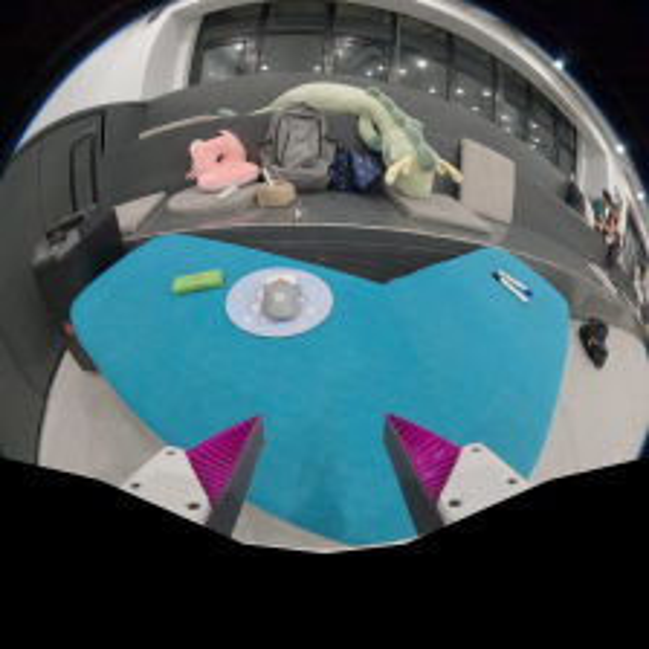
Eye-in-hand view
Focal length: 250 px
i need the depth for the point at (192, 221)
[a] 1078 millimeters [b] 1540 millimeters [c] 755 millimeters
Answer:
[c]
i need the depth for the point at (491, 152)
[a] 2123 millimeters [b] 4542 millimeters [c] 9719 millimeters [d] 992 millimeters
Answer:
[d]
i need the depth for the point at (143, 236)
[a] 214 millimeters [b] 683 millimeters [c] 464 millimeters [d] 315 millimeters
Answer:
[b]
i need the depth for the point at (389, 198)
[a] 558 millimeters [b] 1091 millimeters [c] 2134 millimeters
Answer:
[b]
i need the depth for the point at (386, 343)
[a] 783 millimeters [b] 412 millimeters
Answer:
[b]
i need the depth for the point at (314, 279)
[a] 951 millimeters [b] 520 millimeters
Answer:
[b]
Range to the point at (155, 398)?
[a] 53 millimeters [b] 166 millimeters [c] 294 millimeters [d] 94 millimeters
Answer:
[c]
